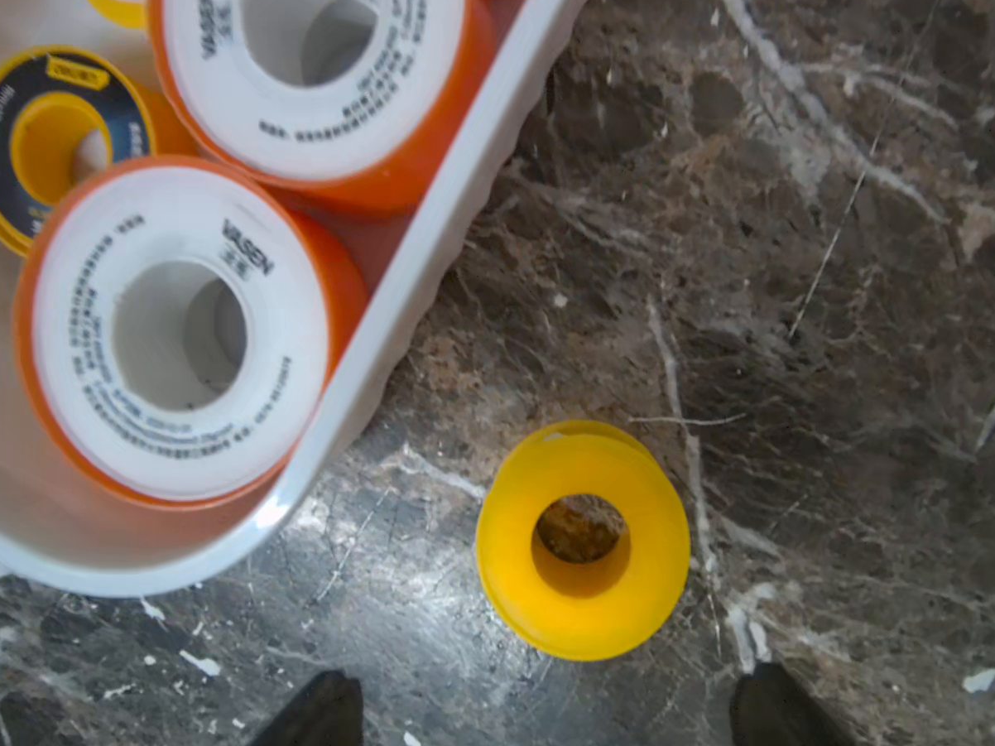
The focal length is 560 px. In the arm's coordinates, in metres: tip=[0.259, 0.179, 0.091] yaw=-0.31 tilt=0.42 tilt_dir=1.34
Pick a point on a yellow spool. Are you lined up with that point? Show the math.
Yellow spool: pixel (585, 611)
Where the gripper would land: (559, 548)
Gap right in the image ≈ 0.007 m
Gap up in the image ≈ -0.010 m
Image right, in the arm's axes = (cos(yaw), sin(yaw)) = (cos(-0.31), sin(-0.31)) = (0.952, -0.305)
Image up, in the arm's axes = (-sin(yaw), cos(yaw)) = (0.305, 0.952)
Move = gap right × image right + gap up × image up = 0.007 × (0.952, -0.305) + (-0.010) × (0.305, 0.952) = (0.004, -0.012) m
Target = tip + move = (0.259, 0.179) + (0.004, -0.012) = (0.263, 0.167) m
Length of the move = √(0.004² + (-0.012)²) = 0.013 m
Lined up (within 0.02 m)? 0.013 < 0.02, so yes
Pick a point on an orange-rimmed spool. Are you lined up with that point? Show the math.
Orange-rimmed spool: pixel (188, 300)
Where the gripper would land: (559, 548)
Gap right in the image ≈ -0.086 m
Gap up in the image ≈ 0.066 m
Image right, in the arm's axes = (cos(yaw), sin(yaw)) = (cos(-0.31), sin(-0.31)) = (0.952, -0.305)
Image up, in the arm's axes = (-sin(yaw), cos(yaw)) = (0.305, 0.952)
Move = gap right × image right + gap up × image up = -0.086 × (0.952, -0.305) + 0.066 × (0.305, 0.952) = (-0.062, 0.089) m
Target = tip + move = (0.259, 0.179) + (-0.062, 0.089) = (0.197, 0.268) m
Length of the move = √((-0.062)² + 0.089²) = 0.108 m
Lined up (within 0.02 m)? 0.108 ≥ 0.02, so no
